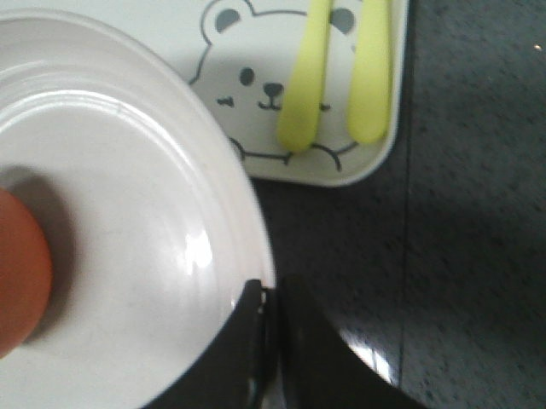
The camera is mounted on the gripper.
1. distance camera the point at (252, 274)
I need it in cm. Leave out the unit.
12.3
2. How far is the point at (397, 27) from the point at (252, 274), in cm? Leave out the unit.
16.6
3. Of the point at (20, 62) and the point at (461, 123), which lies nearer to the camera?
point at (20, 62)
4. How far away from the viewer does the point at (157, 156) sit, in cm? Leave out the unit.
13.7
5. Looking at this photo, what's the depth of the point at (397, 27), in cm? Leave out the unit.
22.3
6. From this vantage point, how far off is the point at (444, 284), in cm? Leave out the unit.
21.1
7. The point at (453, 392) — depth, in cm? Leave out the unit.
20.3
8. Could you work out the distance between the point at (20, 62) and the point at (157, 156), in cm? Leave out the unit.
5.5
